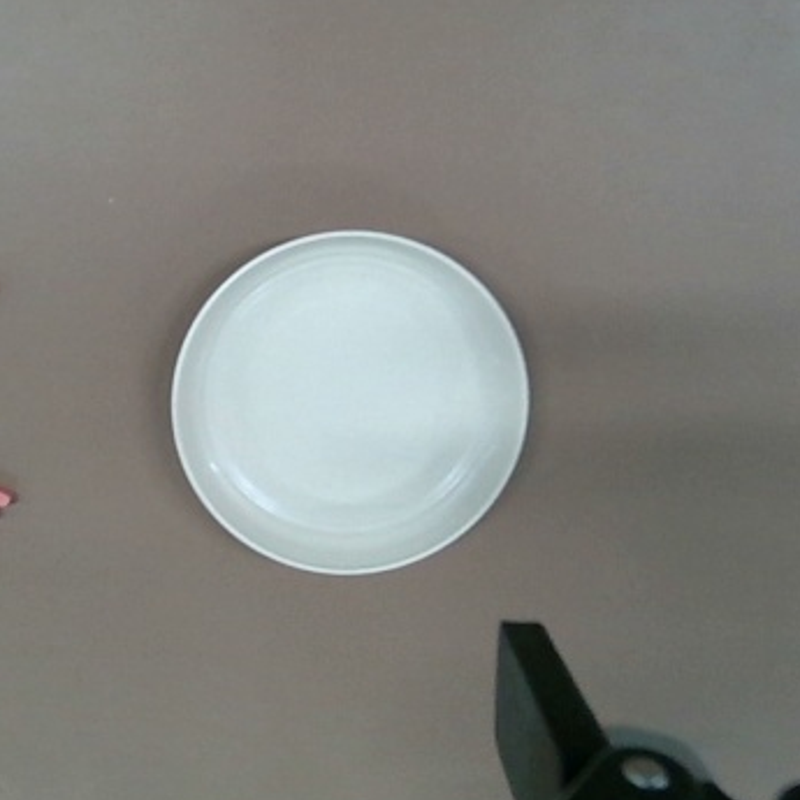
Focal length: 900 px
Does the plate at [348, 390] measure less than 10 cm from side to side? No
